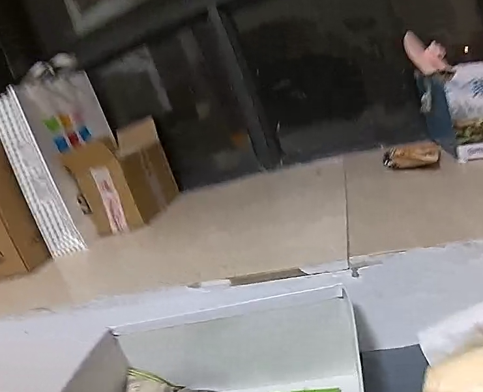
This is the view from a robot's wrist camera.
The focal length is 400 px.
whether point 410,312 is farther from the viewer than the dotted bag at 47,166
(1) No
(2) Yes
(1)
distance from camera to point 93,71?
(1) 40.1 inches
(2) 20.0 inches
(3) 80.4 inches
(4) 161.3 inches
(1)
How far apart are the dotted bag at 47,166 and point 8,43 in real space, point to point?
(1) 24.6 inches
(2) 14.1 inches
(1)
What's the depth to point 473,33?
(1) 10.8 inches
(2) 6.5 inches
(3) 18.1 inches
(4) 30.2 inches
(4)
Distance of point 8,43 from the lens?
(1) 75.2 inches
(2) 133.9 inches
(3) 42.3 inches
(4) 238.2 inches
(3)
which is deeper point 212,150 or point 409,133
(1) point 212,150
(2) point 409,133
(1)
